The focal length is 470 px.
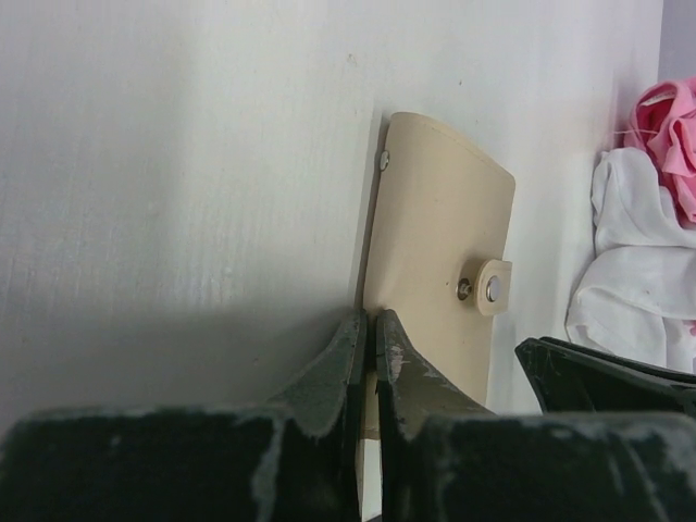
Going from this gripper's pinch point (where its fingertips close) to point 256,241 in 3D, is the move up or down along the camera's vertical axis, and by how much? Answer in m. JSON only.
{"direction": "up", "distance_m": 0.024}

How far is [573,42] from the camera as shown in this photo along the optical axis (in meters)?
0.30

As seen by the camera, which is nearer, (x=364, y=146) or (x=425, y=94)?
(x=364, y=146)

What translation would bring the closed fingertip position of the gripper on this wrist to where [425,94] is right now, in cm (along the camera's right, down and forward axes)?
(2.2, -8.2, 2.7)

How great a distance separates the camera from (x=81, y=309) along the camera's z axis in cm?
9.2

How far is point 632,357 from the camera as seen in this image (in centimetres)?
34.2

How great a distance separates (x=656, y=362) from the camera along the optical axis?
1.148 feet

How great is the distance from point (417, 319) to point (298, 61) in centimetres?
8.7

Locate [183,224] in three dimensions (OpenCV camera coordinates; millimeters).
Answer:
(-36, -8, 107)

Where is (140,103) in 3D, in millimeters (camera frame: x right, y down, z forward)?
(-42, -32, 99)

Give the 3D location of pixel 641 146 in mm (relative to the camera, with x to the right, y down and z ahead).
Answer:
(249, -98, 382)

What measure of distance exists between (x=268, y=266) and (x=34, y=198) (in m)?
0.05

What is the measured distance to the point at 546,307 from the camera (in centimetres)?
28.9

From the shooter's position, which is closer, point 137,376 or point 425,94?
point 137,376

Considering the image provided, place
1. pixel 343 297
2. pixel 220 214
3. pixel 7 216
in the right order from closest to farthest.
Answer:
pixel 7 216 → pixel 220 214 → pixel 343 297

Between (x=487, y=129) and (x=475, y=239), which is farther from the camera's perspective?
(x=487, y=129)

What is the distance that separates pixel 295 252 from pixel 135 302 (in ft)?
0.15

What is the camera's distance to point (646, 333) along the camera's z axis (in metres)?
0.35

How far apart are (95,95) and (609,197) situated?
35.7cm

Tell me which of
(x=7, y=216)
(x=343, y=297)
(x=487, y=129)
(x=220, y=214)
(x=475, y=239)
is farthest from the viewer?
(x=487, y=129)

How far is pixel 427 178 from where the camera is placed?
152mm

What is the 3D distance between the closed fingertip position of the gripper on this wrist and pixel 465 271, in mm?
46

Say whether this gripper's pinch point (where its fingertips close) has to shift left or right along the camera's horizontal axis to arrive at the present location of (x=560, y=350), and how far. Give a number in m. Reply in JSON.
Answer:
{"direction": "right", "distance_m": 0.093}

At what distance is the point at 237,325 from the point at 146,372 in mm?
24

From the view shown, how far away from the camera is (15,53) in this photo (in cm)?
8.3

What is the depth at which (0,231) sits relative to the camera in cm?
8.2

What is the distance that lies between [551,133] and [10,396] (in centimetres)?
28.8
